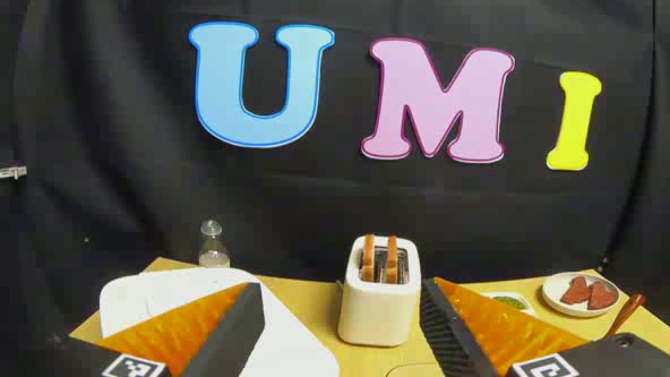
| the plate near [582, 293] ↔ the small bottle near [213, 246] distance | 81.7 centimeters |
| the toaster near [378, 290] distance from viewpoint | 54.9 centimeters |
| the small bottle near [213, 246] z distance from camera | 70.0 centimeters |
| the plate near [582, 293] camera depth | 66.1 centimeters |
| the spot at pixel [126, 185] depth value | 78.2 centimeters |
